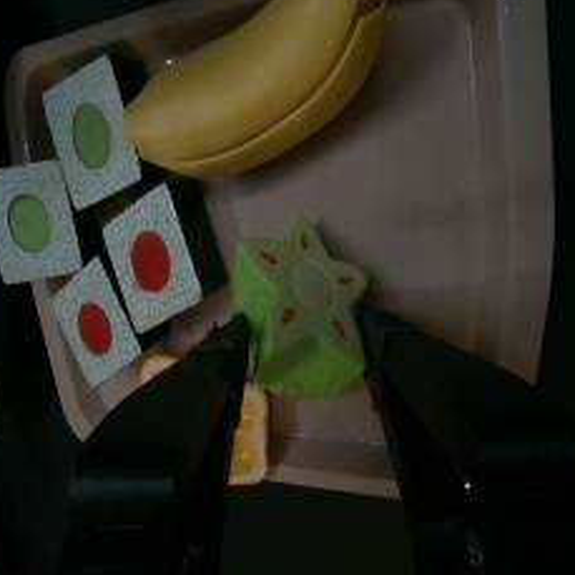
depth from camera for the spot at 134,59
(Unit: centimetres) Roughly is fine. 15 centimetres
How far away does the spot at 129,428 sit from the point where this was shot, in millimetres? 79 millimetres
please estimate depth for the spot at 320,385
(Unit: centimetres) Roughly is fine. 13 centimetres
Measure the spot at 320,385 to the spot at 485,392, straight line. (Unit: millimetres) 58 millimetres
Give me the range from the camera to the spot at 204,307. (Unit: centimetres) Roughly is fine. 17 centimetres
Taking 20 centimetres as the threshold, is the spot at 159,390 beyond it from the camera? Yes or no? no
